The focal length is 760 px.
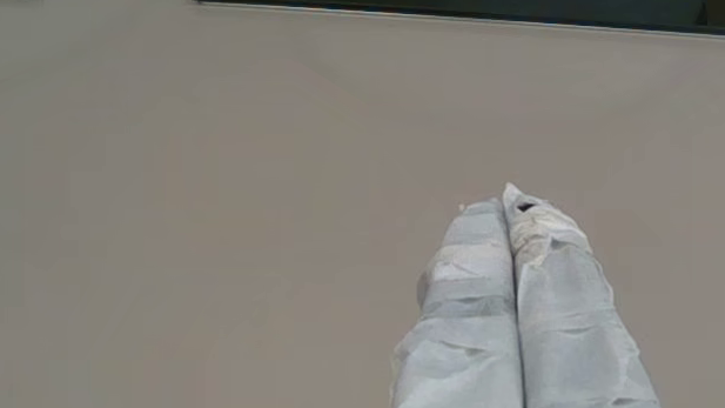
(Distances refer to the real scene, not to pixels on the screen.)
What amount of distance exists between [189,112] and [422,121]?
10.2cm

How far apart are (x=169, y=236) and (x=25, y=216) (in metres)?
0.059

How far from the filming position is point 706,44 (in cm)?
35.7

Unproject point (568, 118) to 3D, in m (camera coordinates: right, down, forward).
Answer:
(0.091, -0.037, 0.327)

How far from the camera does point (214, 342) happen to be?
26.6cm

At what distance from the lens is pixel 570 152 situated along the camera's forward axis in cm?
31.5

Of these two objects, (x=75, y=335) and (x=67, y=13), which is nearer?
(x=75, y=335)

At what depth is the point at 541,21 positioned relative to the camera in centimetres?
37.3

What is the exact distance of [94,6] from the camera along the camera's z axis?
15.73 inches

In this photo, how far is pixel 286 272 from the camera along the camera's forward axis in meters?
0.284

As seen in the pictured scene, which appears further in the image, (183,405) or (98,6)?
(98,6)

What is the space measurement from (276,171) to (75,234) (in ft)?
0.263

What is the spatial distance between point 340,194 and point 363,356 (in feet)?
0.245

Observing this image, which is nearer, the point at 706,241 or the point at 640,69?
the point at 706,241

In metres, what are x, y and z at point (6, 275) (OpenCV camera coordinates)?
(-0.130, 0.027, 0.293)

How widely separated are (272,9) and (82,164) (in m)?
0.122

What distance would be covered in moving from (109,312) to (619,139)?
0.703 ft

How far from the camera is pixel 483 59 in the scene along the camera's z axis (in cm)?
35.6

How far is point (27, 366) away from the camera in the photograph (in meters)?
0.266

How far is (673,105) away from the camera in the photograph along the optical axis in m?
0.330

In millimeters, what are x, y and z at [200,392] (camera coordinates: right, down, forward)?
(-53, 63, 255)
